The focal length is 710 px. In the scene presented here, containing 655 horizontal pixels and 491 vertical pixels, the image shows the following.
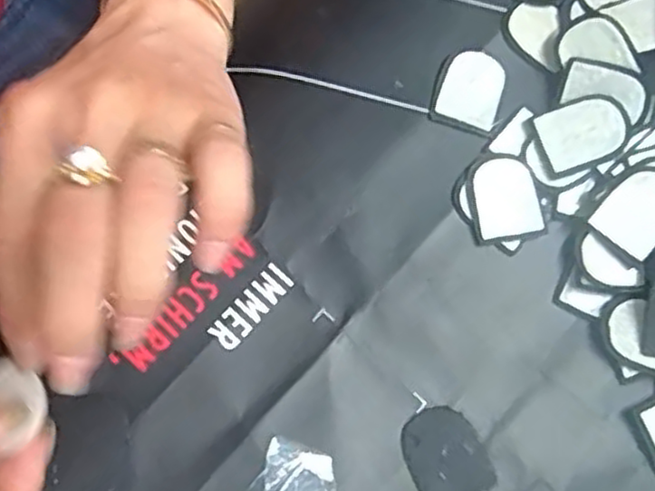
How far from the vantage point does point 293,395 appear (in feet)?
0.868

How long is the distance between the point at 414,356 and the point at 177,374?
90mm

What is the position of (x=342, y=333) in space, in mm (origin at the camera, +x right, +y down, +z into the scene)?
(6, 33, 269)

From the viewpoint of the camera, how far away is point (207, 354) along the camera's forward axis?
266 mm

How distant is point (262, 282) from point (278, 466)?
0.068 metres

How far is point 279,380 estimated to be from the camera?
0.266 meters

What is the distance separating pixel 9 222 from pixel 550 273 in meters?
0.194

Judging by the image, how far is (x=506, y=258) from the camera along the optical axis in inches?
10.97

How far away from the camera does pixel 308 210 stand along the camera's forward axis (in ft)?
0.910

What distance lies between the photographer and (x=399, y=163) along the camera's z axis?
0.284 metres

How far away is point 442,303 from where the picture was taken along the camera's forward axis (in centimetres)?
27.3

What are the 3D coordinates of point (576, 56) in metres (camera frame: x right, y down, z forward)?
(0.098, -0.075, 0.281)

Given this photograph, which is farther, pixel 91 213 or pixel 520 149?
pixel 520 149

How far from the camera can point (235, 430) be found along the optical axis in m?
0.260

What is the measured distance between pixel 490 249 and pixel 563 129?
0.180ft

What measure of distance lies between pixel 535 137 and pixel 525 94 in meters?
0.020

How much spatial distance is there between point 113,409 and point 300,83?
14.6cm

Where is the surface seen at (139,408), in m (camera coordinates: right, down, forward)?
(-0.069, 0.060, 0.259)

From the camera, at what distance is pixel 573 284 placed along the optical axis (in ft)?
0.896
